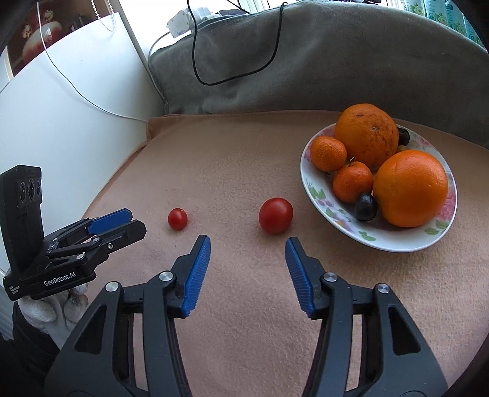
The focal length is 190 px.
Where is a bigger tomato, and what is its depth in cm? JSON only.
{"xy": [276, 215], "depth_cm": 16.2}
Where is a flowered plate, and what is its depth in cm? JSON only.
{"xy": [314, 189], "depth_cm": 16.2}
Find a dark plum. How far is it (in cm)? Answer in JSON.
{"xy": [365, 207], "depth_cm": 12.8}
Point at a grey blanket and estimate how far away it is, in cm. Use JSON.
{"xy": [336, 61], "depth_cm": 17.9}
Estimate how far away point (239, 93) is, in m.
0.301
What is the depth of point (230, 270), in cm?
16.2
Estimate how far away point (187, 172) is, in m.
0.284
